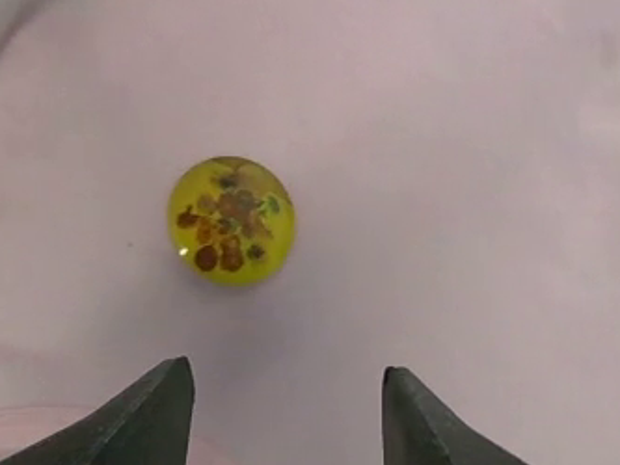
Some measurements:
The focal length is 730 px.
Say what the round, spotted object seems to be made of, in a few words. Shiny plastic, resin or glass
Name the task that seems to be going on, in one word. Grasping
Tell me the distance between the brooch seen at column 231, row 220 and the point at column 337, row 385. The actual distance between the brooch seen at column 231, row 220 and the point at column 337, row 385 is close to 0.070 m.
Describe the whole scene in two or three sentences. A small, round, glossy yellow object with brown and reddish spots and a touch of green sits on a plain, pale pinkish surface. Two dark gripper fingers reach in from the bottom edge of the view. The image is soft and slightly blurry, and a faint curved pink shape shows in the lower left corner.
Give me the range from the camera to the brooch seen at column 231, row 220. The distance between the lens and the brooch seen at column 231, row 220 is 0.237 m.
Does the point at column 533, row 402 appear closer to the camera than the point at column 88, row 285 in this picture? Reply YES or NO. NO.
